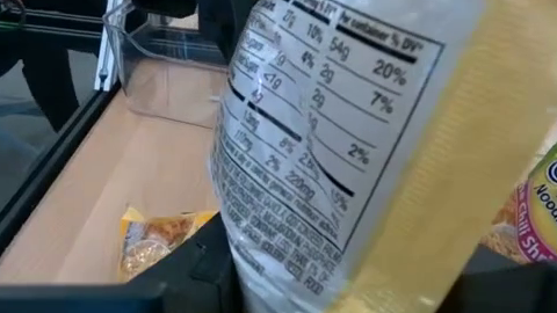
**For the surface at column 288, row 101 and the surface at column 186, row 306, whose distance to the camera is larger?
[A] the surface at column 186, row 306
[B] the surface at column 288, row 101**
B

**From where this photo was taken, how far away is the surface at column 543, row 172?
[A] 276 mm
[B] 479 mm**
A

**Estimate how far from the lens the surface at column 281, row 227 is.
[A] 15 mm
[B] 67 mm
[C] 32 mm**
B

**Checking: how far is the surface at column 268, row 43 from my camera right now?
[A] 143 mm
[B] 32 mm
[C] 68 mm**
C

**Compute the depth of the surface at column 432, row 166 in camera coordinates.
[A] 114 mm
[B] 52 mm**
B

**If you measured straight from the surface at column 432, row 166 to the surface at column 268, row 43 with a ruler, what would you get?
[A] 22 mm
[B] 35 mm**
B

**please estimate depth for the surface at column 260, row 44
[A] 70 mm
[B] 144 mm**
A

